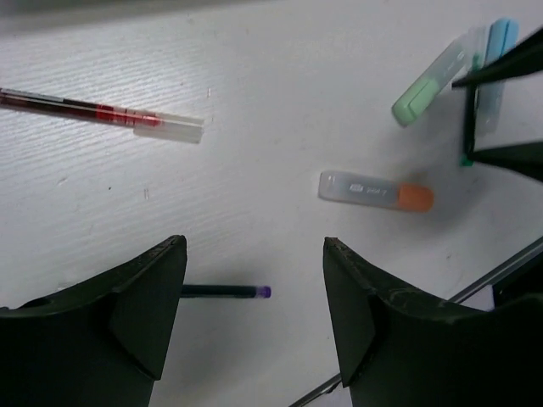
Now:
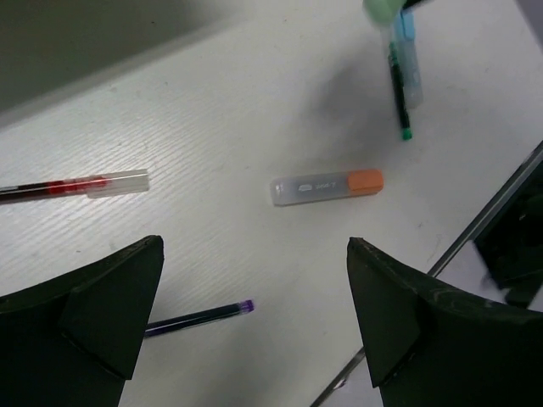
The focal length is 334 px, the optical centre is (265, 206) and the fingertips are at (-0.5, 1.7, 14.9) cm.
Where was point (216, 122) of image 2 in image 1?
[287, 90]
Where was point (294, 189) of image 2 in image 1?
[345, 186]
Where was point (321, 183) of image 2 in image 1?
[372, 188]
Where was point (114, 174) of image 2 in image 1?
[169, 116]
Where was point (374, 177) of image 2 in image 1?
[424, 197]
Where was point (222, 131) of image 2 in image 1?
[290, 102]
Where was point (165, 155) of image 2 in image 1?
[225, 111]
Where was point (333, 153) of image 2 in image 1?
[393, 160]
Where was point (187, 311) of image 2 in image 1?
[204, 281]
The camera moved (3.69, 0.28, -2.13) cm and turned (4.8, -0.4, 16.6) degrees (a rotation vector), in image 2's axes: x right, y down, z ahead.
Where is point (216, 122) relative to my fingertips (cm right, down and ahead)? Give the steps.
Same point in image 1: (287, 90)
Lens distortion: small
With the camera's turn undone = (287, 90) rotated by (-4.8, 0.4, -16.6) degrees = (259, 118)
Shift in x = 259 − 216 = 43 px
Pixels from centre = 259 − 265 = -6 px
Depth = (focal length × move right − pixels from centre × move ahead) ÷ shift = (334 × 3.69 − (-6) × (-2.13)) ÷ 43 = (1232.46 − 12.78) ÷ 43 = 1219.68 ÷ 43 = 28.4 cm
Right of the camera = (x − centre x) × depth ÷ focal length = (216 − 265) × 28.4 ÷ 334 = -4.2 cm
Down from the camera = (y − centre y) × depth ÷ focal length = (122 − 206) × 28.4 ÷ 334 = -7.1 cm
Offset = (right, down, depth) − fingertips = (-4.2, -7.1, 28.4) − (-0.5, 1.7, 14.9) = (-3.7, -8.8, 13.5) cm
Between the fingers? no
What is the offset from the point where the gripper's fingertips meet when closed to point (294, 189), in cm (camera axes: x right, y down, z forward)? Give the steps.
Same point in image 1: (345, 186)
Lens distortion: small
With the camera's turn undone = (345, 186) rotated by (-4.8, 0.4, -16.6) degrees = (342, 191)
Shift in x = 342 − 294 = 48 px
Pixels from centre = 342 − 265 = 77 px
Depth = (focal length × move right − pixels from centre × move ahead) ÷ shift = (334 × 3.69 − 77 × (-2.13)) ÷ 48 = (1232.46 − (-164.01)) ÷ 48 = 1396.47 ÷ 48 = 29.1 cm
Right of the camera = (x − centre x) × depth ÷ focal length = (294 − 265) × 29.1 ÷ 334 = 2.5 cm
Down from the camera = (y − centre y) × depth ÷ focal length = (189 − 206) × 29.1 ÷ 334 = -1.5 cm
Offset = (right, down, depth) − fingertips = (2.5, -1.5, 29.1) − (-0.5, 1.7, 14.9) = (3.0, -3.2, 14.2) cm
Between the fingers? no
